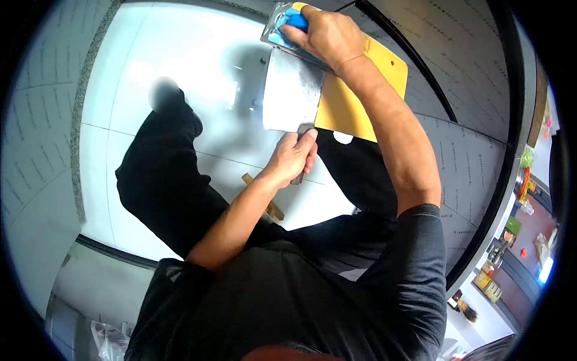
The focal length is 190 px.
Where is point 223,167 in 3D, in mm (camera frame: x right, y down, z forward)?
(-259, -41, 778)

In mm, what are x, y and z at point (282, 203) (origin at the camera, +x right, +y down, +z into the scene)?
(-3, 141, 1003)

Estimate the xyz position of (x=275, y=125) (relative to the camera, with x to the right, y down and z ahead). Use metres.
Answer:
(-0.015, -0.094, 0.326)

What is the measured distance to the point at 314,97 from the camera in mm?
329

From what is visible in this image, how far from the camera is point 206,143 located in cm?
70.2

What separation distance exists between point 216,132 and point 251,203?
486 mm

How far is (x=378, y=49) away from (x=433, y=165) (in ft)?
1.061

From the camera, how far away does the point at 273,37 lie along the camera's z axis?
0.831 ft

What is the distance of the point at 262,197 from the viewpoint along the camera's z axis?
12.84 inches

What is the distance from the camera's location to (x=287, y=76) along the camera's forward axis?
297 millimetres

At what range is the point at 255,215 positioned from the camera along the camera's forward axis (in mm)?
338

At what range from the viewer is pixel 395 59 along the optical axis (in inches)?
13.74

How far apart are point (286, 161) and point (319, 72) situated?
7.33 inches

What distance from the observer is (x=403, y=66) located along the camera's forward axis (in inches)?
14.26

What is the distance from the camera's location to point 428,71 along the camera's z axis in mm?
370
